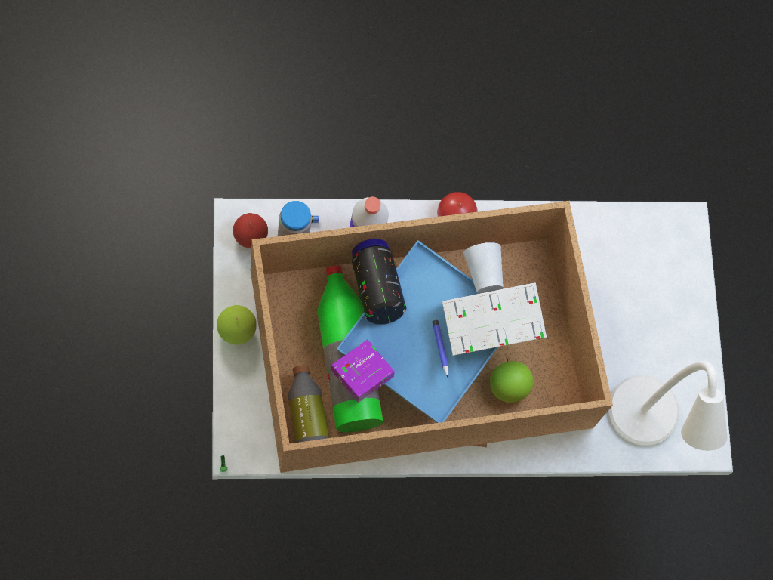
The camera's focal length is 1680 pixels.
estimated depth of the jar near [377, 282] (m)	3.08
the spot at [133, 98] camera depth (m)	4.05
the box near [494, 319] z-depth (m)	3.05
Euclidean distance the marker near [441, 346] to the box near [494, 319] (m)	0.11
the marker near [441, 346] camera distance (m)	3.09
